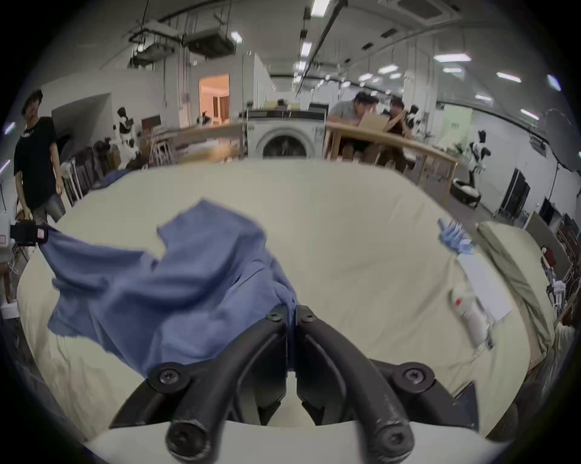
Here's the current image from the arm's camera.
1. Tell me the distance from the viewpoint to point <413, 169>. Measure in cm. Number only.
322.5
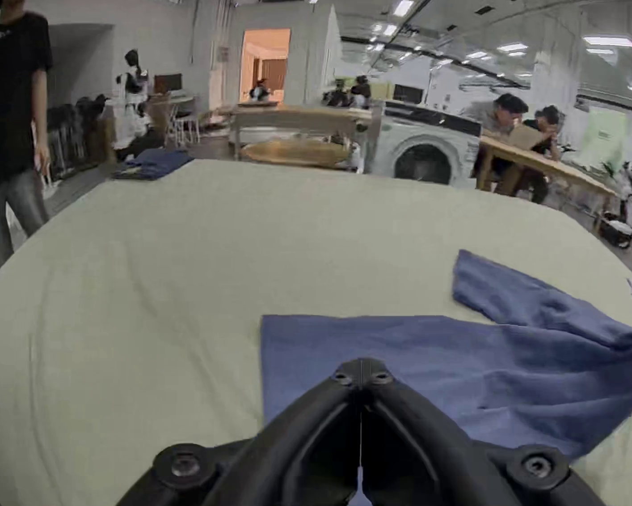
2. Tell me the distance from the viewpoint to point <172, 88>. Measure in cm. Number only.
385.9
